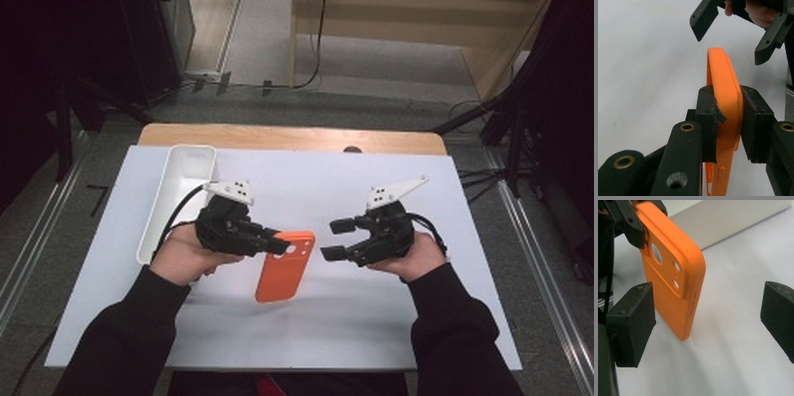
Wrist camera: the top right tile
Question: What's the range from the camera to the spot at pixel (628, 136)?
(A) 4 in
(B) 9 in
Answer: (B) 9 in

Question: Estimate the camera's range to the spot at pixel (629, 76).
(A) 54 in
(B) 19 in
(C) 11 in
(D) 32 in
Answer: (C) 11 in

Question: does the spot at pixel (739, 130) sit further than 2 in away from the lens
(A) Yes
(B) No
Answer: (A) Yes

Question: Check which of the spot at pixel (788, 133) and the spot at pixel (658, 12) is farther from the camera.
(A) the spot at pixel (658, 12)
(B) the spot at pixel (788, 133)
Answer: (A) the spot at pixel (658, 12)

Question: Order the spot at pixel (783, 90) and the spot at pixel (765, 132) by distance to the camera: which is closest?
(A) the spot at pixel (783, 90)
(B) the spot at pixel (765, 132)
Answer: (B) the spot at pixel (765, 132)

